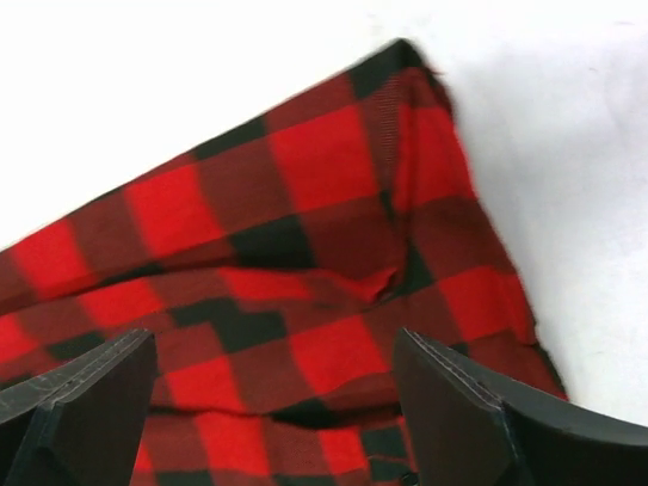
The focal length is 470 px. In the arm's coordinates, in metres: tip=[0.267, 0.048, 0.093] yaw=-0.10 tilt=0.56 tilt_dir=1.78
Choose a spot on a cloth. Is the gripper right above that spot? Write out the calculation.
Cloth: pixel (320, 228)
Going straight down, the gripper lands at: (292, 274)
Offset right in the picture ~ 0.010 m
Offset up in the picture ~ 0.015 m
Picture right, in the arm's axes = (cos(yaw), sin(yaw)) = (cos(-0.10), sin(-0.10)) = (0.995, -0.100)
Picture up, in the arm's axes = (-sin(yaw), cos(yaw)) = (0.100, 0.995)
Move = offset right * picture right + offset up * picture up = 0.010 * (0.995, -0.100) + 0.015 * (0.100, 0.995) = (0.011, 0.014) m
Goal = tip + move = (0.267, 0.048) + (0.011, 0.014) = (0.278, 0.062) m
Length of the move = sqrt(0.011**2 + 0.014**2) = 0.018 m
Lined up (within 0.02 m)? 0.018 < 0.02, so yes
